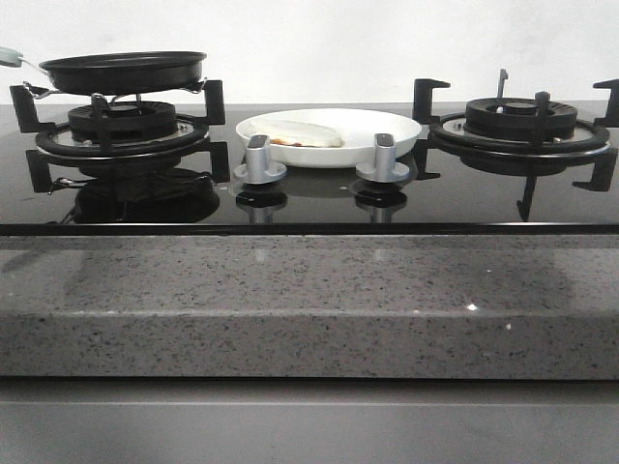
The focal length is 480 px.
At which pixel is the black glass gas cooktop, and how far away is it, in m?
(317, 194), 0.411 m
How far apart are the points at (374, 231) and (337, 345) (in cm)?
9.6
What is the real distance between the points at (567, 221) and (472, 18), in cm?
39.1
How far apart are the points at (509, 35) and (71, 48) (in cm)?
69.6
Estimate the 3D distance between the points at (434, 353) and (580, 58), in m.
0.719
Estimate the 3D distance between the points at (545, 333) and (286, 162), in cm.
24.9
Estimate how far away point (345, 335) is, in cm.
23.6
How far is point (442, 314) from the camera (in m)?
0.232
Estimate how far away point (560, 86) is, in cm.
76.8
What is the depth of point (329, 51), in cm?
75.5
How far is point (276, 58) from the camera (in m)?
0.763
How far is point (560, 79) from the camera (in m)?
0.765
